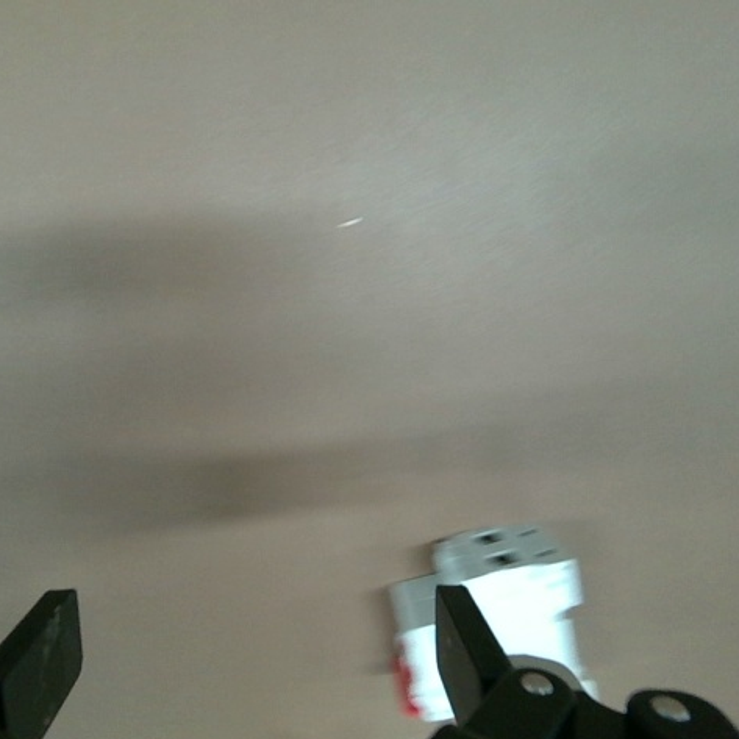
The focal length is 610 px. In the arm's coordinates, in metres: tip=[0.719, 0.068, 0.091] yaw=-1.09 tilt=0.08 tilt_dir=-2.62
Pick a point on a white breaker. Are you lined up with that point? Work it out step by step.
White breaker: pixel (521, 577)
Spot straight below the gripper: (268, 473)
Error right in the picture ≈ 0.099 m
Error up in the picture ≈ -0.033 m
Picture right, in the arm's axes = (cos(yaw), sin(yaw)) = (cos(-1.09), sin(-1.09)) = (0.462, -0.887)
Picture up, in the arm's axes = (-sin(yaw), cos(yaw)) = (0.887, 0.462)
Move = error right × picture right + error up × picture up = 0.099 × (0.462, -0.887) + (-0.033) × (0.887, 0.462) = (0.016, -0.103) m
New position = tip + move = (0.719, 0.068) + (0.016, -0.103) = (0.735, -0.035) m
Length of the move = √(0.016² + (-0.103)²) = 0.104 m
Lined up (within 0.02 m)? 0.104 ≥ 0.02, so no
